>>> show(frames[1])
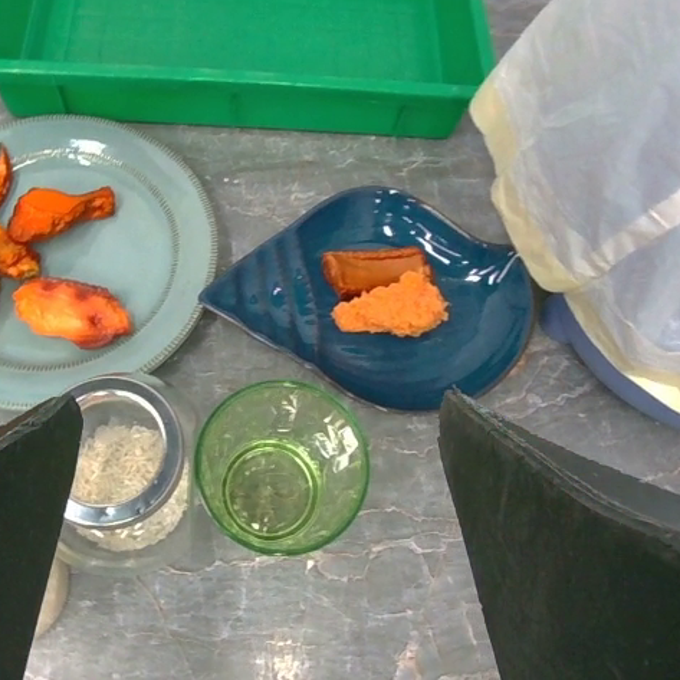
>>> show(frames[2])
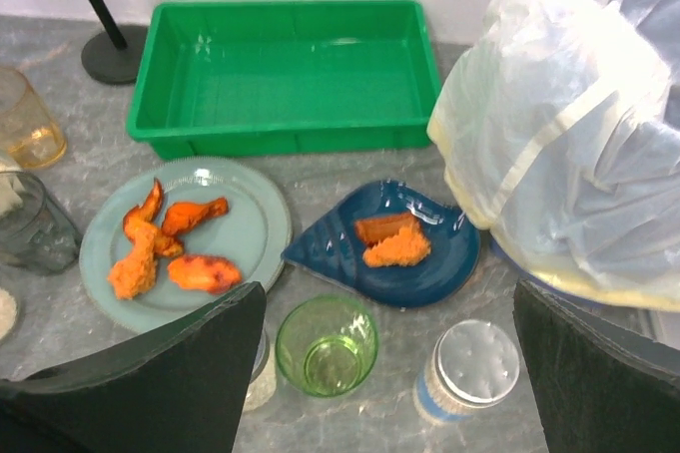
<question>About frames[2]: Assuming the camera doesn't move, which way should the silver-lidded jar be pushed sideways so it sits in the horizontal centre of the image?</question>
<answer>left</answer>
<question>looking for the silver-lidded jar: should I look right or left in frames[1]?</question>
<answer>left</answer>
